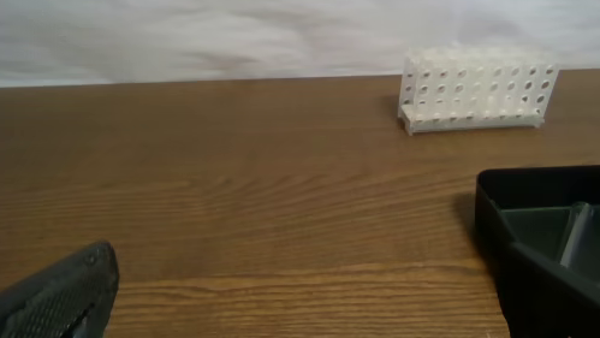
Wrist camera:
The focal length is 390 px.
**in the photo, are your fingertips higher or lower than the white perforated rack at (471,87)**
lower

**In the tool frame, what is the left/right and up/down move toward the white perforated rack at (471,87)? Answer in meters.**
right 0.188 m / down 0.092 m

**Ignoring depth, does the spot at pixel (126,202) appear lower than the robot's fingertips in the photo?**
no

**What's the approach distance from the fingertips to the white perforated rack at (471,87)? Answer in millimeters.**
approximately 367 mm

